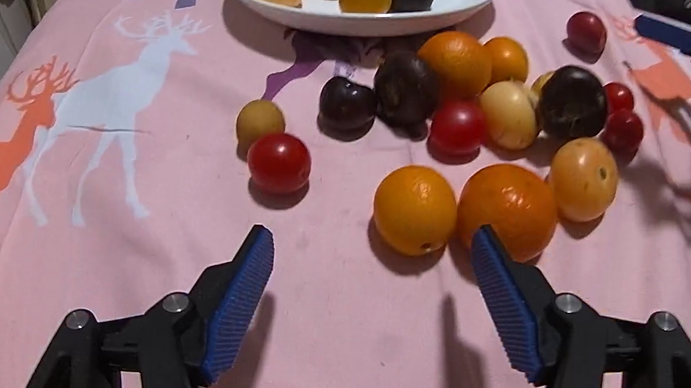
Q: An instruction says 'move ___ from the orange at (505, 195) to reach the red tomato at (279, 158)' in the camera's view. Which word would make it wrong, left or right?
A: Right
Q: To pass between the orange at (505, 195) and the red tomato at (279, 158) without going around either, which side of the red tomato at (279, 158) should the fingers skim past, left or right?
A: Right
